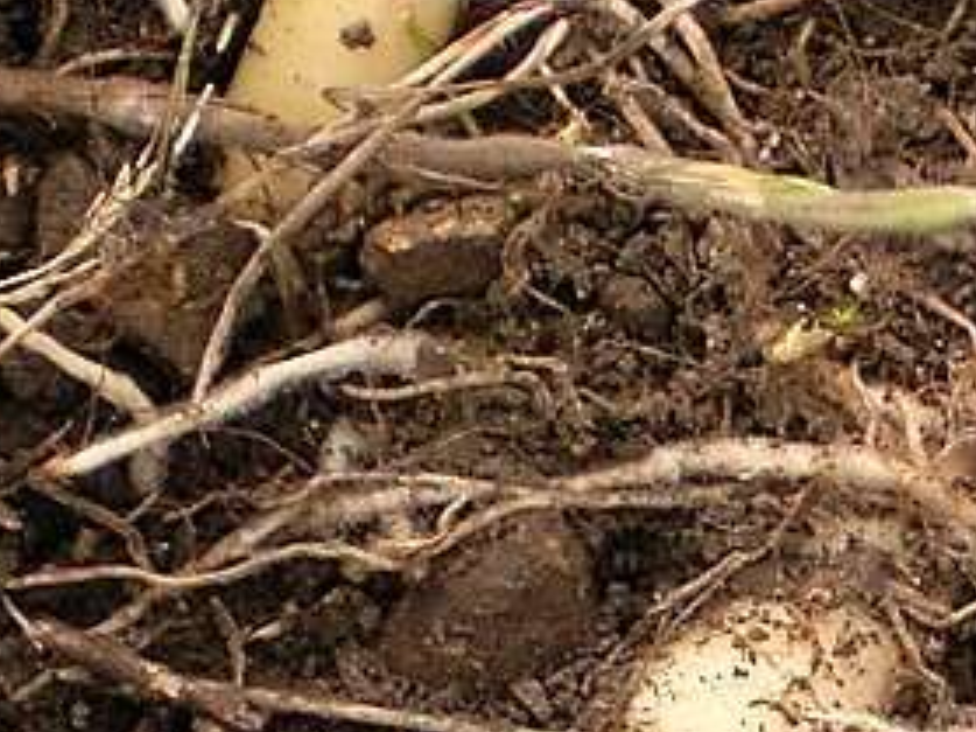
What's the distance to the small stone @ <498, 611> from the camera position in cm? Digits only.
27.8
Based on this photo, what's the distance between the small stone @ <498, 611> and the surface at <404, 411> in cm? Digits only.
1.6
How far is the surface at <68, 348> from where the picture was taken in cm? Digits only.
28.2
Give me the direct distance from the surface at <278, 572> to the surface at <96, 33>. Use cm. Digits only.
3.8
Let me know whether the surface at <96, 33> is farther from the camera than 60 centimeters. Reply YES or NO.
NO
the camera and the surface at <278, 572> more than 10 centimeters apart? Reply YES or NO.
YES
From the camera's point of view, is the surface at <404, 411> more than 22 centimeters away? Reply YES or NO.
YES
